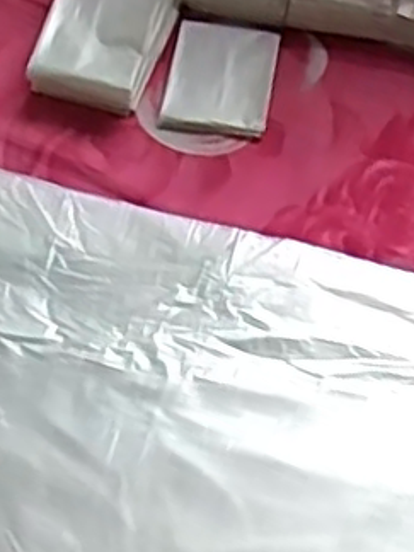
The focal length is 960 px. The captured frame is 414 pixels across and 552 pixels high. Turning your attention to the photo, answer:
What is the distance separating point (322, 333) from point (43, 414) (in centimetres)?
14.8

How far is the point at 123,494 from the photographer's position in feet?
1.45

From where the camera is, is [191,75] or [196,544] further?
[191,75]

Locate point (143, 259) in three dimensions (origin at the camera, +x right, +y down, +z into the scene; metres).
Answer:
(-0.034, -0.008, 0.519)

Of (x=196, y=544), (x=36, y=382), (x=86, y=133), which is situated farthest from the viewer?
(x=86, y=133)

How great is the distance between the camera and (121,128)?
0.58 meters

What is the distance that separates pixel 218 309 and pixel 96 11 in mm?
209

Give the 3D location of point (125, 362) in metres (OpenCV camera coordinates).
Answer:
(-0.041, 0.044, 0.485)

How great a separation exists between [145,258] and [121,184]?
5.9cm

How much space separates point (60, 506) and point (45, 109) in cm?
24.9

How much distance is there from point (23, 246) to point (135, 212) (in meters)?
0.06

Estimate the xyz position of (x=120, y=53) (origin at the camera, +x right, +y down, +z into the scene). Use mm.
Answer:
(-51, -130, 586)

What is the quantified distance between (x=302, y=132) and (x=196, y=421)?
0.661 feet

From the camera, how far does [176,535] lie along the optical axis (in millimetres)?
431

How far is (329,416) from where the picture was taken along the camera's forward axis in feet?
1.53

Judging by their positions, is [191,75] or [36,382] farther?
[191,75]

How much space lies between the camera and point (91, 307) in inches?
19.89

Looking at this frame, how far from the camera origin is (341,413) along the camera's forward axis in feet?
1.53

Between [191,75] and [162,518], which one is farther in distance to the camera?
[191,75]

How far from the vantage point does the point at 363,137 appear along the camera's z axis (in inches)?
22.71

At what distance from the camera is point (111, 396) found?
47.3 centimetres

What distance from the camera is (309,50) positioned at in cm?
61.2

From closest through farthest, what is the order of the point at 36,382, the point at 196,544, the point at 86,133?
the point at 196,544 → the point at 36,382 → the point at 86,133
